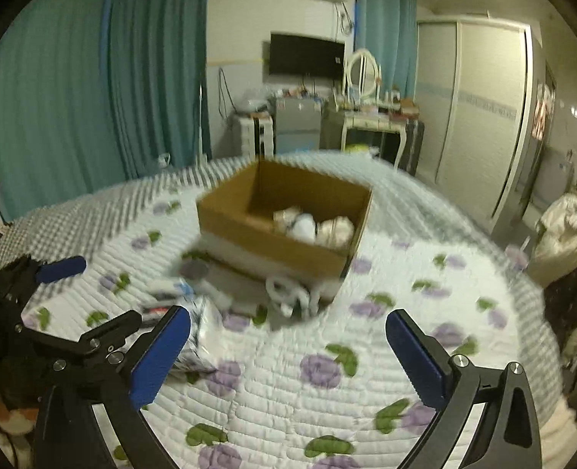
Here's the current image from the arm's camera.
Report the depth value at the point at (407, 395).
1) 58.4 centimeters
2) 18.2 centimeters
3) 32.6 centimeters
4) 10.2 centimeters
2) 18.2 centimeters
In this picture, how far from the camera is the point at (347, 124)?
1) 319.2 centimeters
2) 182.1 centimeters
2) 182.1 centimeters
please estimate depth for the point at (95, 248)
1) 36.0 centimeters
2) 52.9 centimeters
1) 36.0 centimeters
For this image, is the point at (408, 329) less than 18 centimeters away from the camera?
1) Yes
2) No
1) Yes
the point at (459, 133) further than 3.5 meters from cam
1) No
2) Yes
1) No
